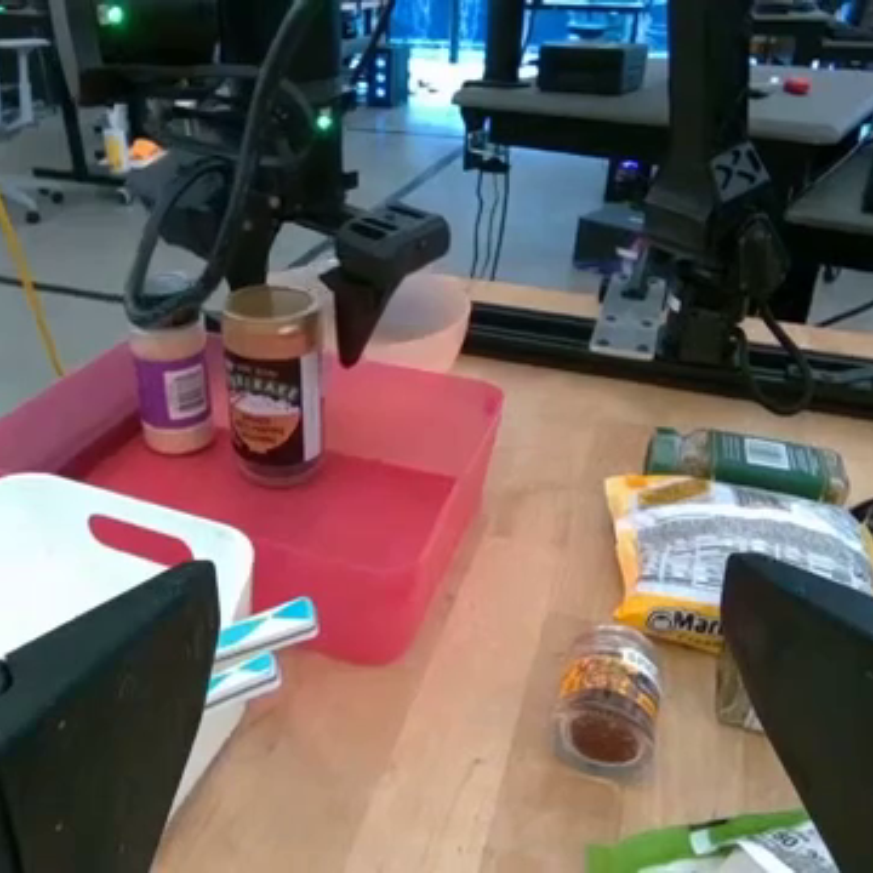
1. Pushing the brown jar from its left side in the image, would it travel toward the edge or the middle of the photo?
the middle
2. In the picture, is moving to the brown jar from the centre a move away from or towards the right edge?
away from
